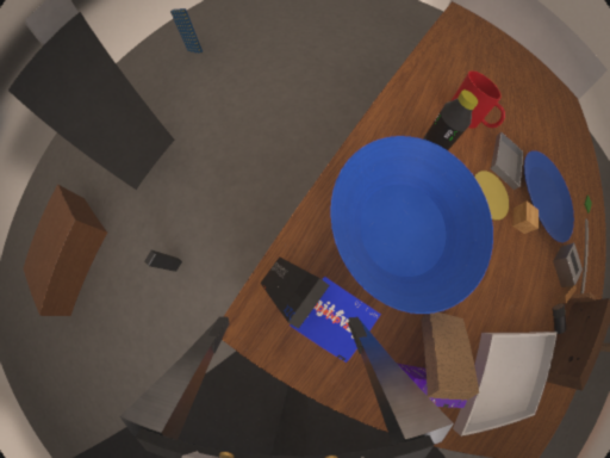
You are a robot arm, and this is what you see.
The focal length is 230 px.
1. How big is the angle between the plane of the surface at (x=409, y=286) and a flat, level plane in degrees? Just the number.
54
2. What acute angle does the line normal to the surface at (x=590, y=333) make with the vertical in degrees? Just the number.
89
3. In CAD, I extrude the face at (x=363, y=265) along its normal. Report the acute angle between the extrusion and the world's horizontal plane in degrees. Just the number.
36
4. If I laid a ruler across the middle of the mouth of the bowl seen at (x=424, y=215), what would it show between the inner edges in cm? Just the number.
24.5
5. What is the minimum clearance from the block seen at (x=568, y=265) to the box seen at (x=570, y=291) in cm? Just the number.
1.1
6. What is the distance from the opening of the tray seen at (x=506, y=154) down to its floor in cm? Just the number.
1.8
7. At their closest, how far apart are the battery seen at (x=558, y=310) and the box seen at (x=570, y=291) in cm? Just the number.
1.1
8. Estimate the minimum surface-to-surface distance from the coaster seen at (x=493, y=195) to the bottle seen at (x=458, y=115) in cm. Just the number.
7.4
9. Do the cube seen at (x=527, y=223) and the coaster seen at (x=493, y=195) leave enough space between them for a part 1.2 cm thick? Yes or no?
Yes
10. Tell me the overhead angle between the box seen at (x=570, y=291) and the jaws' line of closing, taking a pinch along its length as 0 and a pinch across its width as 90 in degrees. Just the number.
16
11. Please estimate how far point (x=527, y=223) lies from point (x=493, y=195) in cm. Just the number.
9.2
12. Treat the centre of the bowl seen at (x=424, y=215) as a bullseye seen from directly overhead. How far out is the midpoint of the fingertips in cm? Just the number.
20.0
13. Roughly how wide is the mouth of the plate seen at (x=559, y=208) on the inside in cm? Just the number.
23.3
